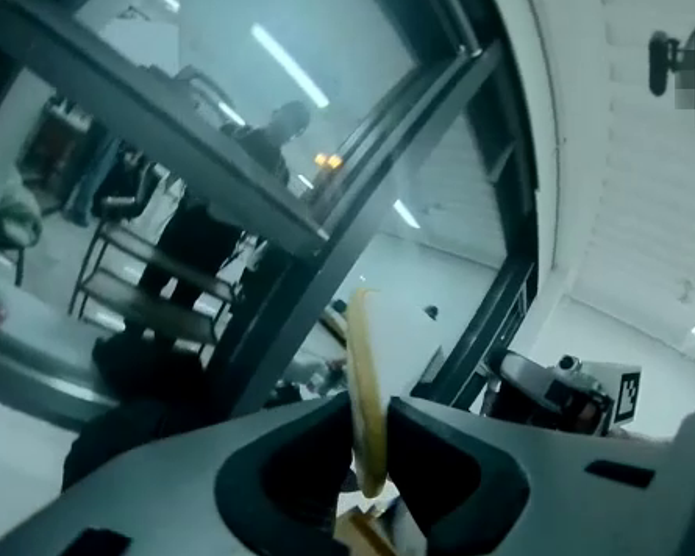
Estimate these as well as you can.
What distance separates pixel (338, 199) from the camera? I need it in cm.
51.4
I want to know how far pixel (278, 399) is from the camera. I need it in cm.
92.4
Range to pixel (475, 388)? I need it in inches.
88.7
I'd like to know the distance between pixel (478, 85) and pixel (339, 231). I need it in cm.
68.6
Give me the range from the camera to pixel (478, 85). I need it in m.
0.578
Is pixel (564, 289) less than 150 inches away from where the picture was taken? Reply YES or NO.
YES
